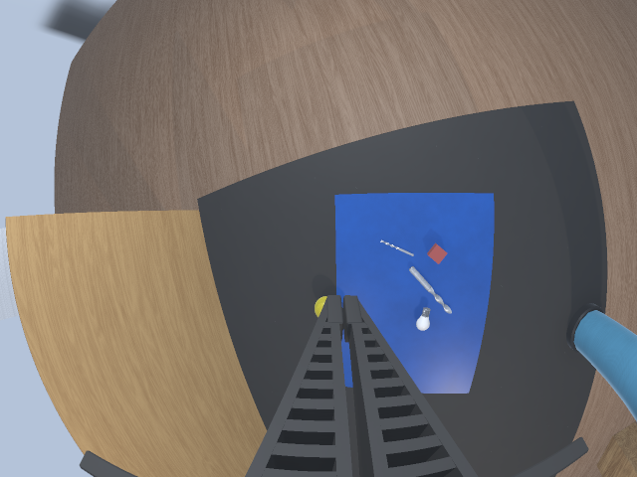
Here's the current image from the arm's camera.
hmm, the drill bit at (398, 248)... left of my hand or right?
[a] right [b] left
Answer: a
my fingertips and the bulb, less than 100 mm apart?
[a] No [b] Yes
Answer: a
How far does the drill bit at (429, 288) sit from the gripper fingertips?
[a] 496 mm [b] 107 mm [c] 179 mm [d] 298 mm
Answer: d
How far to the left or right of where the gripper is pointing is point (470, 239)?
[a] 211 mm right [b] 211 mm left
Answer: a
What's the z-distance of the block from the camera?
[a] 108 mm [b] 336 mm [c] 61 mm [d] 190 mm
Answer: b
